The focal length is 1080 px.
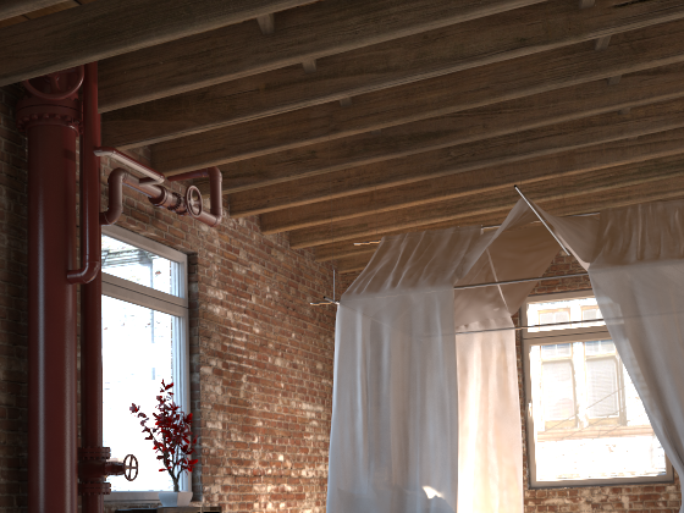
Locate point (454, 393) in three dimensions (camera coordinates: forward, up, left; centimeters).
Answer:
(638, -82, -68)

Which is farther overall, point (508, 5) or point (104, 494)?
point (104, 494)

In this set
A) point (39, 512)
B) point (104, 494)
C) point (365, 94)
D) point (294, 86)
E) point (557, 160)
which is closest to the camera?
point (39, 512)

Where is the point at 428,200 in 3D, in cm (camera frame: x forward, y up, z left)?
(860, 43, -68)

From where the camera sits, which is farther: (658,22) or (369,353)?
(369,353)

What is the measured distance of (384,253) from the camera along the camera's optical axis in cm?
748

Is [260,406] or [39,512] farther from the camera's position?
[260,406]

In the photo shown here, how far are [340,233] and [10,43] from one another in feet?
13.5

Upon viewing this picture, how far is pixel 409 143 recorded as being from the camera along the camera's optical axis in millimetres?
7447

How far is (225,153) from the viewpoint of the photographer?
23.8 feet

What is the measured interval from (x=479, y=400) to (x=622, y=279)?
2.25m

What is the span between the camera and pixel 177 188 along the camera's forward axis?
7.78 m

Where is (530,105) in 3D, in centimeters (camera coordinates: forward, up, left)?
(719, 98, -123)

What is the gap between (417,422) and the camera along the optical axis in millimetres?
6488

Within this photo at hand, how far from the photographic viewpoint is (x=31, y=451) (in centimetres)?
561

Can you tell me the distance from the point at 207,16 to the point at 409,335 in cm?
229

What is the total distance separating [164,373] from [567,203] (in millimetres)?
3918

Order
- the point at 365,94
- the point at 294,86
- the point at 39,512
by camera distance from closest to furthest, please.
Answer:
the point at 39,512
the point at 294,86
the point at 365,94

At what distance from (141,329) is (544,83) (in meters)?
3.04

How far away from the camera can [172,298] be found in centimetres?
765

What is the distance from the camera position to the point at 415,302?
661cm

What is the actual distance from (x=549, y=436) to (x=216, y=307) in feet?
11.5

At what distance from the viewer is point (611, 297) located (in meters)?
6.21
